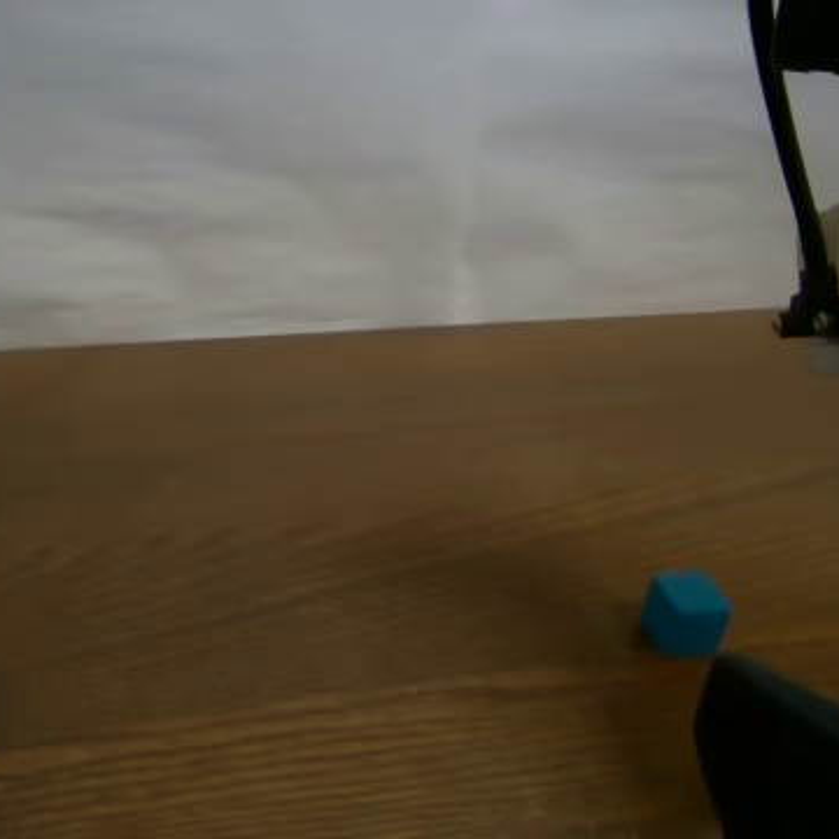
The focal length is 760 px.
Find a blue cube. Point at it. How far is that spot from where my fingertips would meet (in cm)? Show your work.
Where the fingertips would meet: at (328, 700), depth ≈ 9.6 cm
Blue cube: at (686, 611), depth ≈ 33.8 cm
Forward = object depth − fingertip depth = 33.8 − 9.6 = 24.2 cm
Right of the fingertips ≈ 16.1 cm
Down from the fingertips ≈ 5.0 cm
Total distance = √(forward² + right² + down²) = √(24.2² + 16.1² + 5.0²) = 29.5 cm
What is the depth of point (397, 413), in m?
0.539
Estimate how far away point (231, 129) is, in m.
0.565
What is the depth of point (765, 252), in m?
0.712
